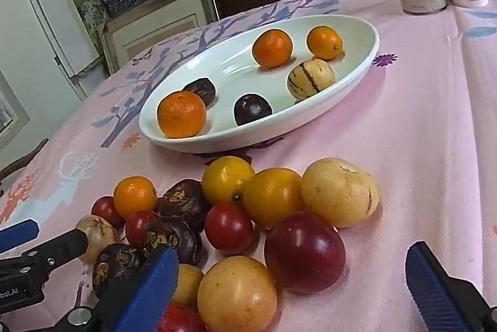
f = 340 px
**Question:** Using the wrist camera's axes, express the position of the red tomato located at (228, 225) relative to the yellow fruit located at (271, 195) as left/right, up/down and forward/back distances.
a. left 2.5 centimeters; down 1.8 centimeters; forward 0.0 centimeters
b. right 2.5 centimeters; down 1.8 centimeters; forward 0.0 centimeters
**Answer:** a

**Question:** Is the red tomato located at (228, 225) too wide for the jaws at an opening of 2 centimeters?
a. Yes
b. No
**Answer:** a

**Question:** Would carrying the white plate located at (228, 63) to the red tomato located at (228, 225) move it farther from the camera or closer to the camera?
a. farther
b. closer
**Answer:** b

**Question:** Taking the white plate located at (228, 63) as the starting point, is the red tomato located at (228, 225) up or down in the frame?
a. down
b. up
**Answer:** a

